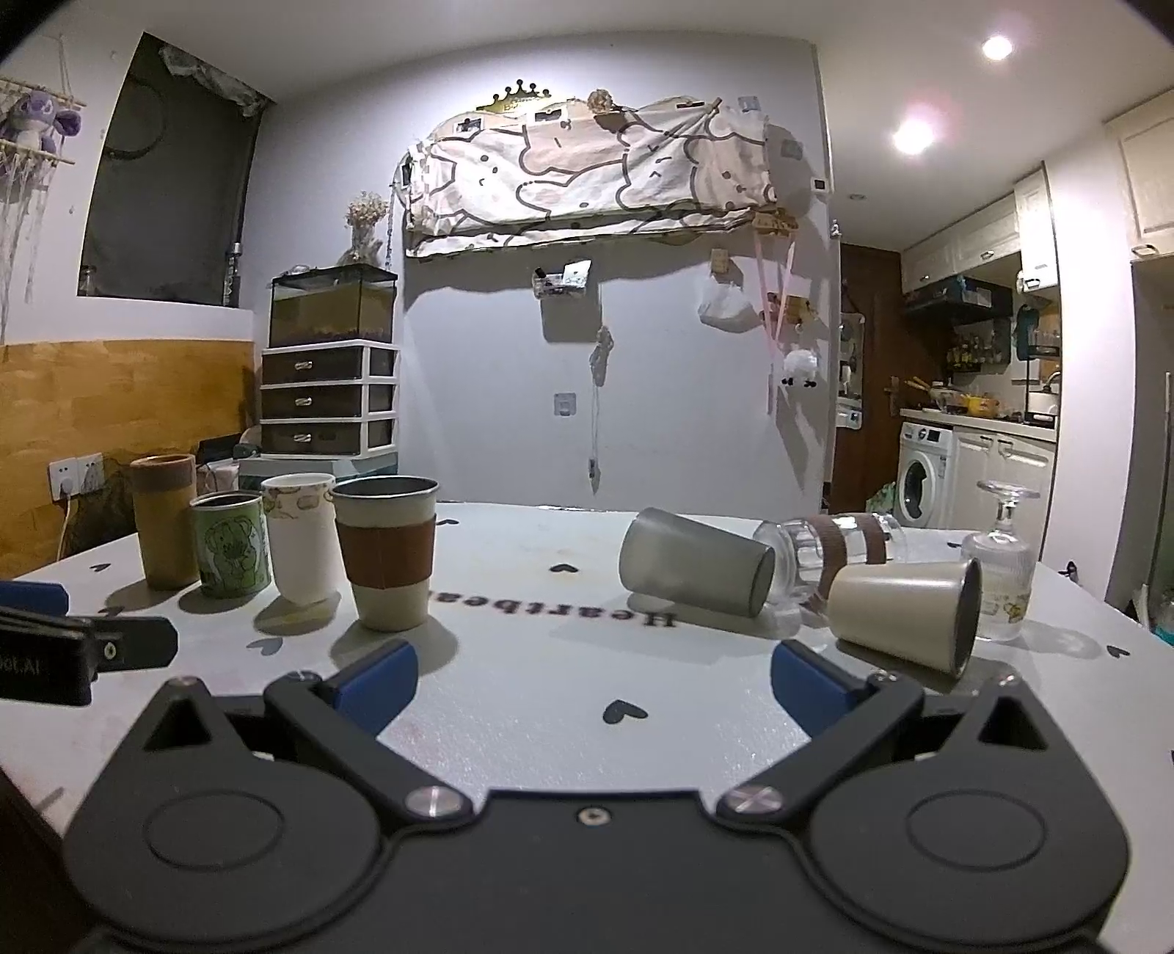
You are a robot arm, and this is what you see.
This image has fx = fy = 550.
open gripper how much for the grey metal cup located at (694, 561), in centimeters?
My estimate is 6.5cm.

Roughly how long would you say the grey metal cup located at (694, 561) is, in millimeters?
It comes to about 117mm.

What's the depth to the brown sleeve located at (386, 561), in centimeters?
I'd say 33.6cm.

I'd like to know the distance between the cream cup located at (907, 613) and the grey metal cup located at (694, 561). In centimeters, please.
It comes to 16.2cm.

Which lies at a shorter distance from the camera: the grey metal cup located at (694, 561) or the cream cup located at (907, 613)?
Pretty sure it's the cream cup.

